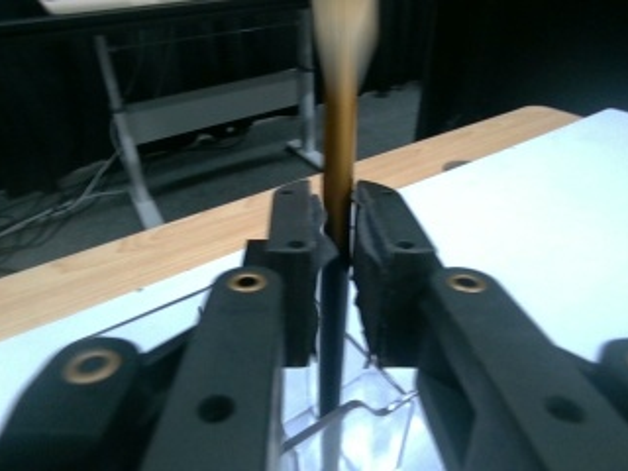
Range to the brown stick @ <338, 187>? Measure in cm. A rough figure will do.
11 centimetres.
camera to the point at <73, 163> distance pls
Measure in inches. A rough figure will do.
72 inches.
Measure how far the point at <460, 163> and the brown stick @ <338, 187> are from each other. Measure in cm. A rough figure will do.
41 centimetres.
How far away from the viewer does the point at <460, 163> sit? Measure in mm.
476 millimetres.
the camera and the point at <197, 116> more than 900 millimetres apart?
Yes.
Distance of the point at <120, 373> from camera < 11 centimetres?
Yes.
